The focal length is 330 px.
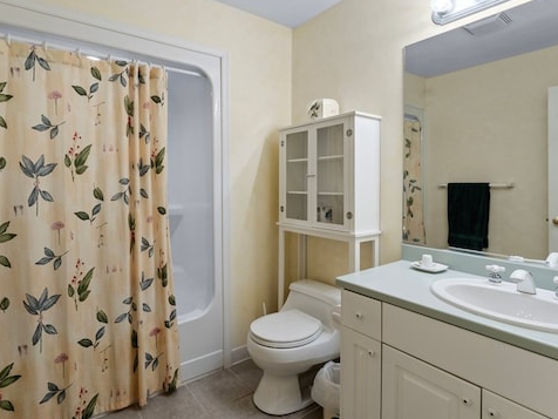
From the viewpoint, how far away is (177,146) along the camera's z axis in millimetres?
2399

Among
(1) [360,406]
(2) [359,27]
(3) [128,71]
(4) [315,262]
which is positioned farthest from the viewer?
(4) [315,262]

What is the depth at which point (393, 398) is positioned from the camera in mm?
1369

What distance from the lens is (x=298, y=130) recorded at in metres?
2.24

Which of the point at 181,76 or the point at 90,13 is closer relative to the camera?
the point at 90,13

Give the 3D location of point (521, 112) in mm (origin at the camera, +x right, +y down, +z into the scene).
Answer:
(1059, -434, 1549)

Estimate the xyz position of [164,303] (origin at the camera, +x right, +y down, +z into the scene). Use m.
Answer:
(-0.69, 0.55, 1.94)

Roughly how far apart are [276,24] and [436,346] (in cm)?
233

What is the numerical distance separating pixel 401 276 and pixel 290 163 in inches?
41.8

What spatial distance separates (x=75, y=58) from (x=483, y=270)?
7.51 ft

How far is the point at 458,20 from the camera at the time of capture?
66.8 inches

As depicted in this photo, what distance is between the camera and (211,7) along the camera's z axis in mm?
2119

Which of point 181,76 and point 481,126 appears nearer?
point 481,126

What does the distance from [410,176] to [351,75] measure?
78cm

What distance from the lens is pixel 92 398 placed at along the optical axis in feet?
5.64

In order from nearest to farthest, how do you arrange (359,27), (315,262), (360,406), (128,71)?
(360,406), (128,71), (359,27), (315,262)

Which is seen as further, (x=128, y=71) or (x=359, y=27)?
(x=359, y=27)

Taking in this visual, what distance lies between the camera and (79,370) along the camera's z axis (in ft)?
5.47

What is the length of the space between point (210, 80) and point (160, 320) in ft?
5.11

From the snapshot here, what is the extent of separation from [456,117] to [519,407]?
1.27 m

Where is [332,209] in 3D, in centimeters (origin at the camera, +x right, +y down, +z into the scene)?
(32, 0, 209)

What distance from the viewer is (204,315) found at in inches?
86.6

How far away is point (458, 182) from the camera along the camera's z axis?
1768mm
